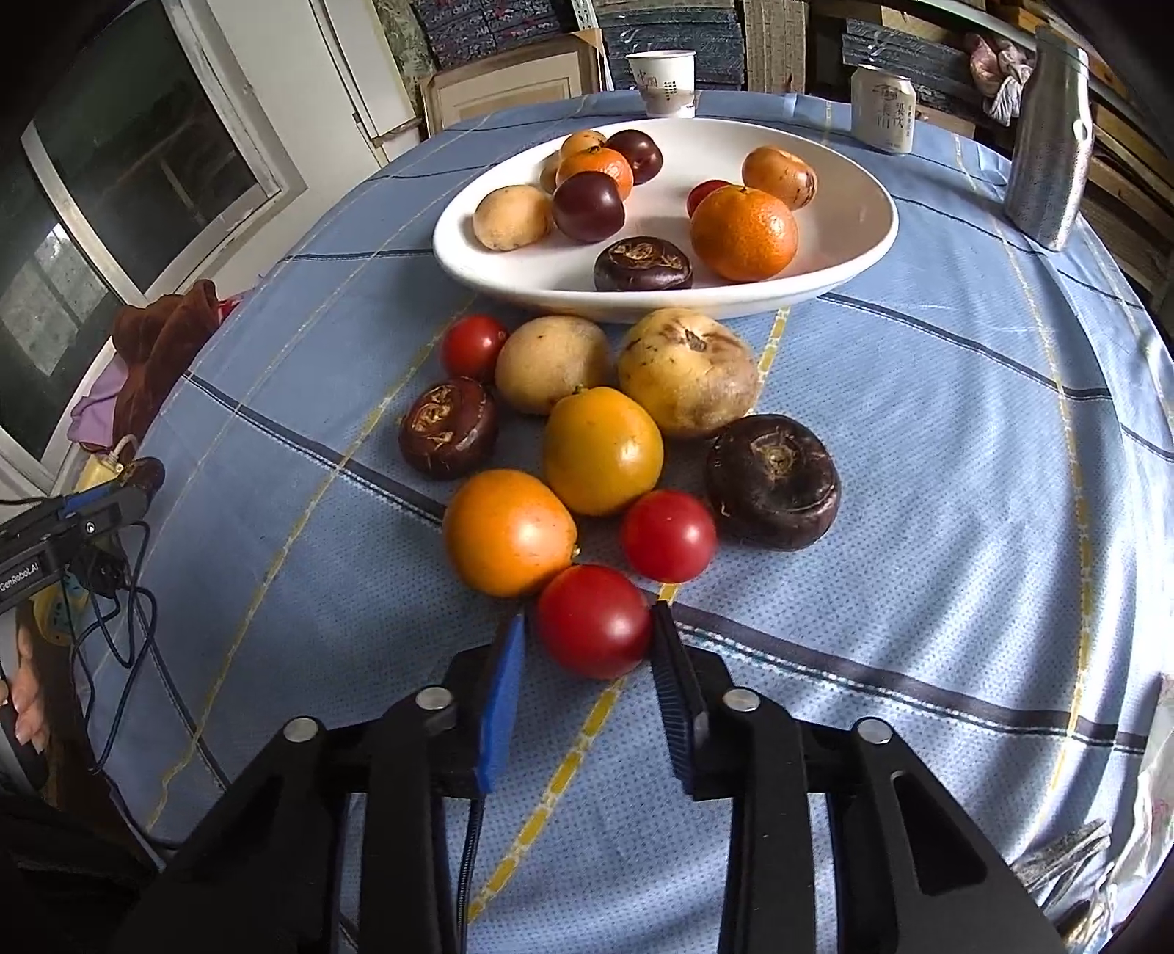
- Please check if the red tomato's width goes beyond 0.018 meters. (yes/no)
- Yes
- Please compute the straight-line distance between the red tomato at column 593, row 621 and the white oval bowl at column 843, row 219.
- 0.238 meters
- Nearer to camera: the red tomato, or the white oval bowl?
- The red tomato
